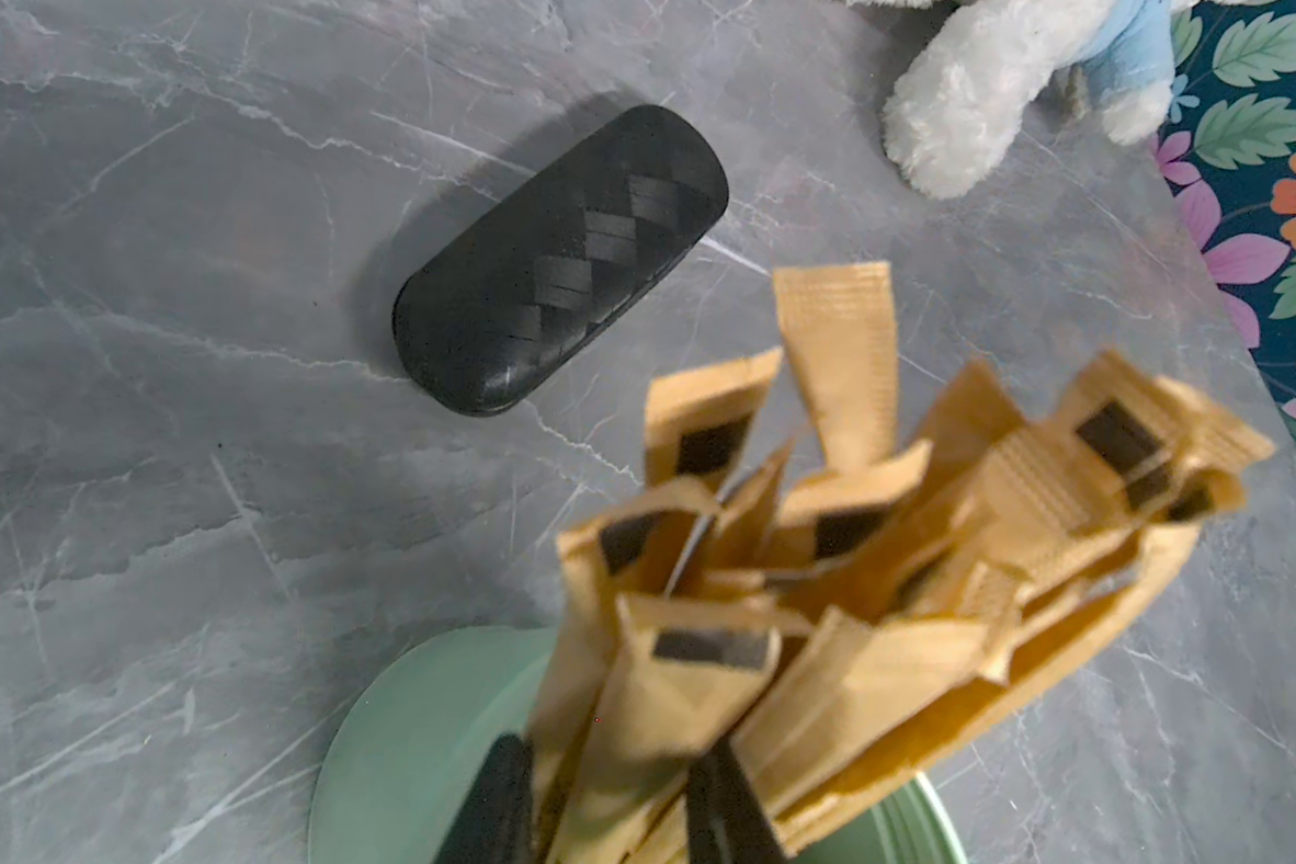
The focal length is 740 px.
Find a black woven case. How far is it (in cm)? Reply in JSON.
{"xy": [527, 284], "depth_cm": 26.3}
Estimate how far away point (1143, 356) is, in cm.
46.9
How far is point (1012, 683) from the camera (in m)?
0.091
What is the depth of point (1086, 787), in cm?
34.8
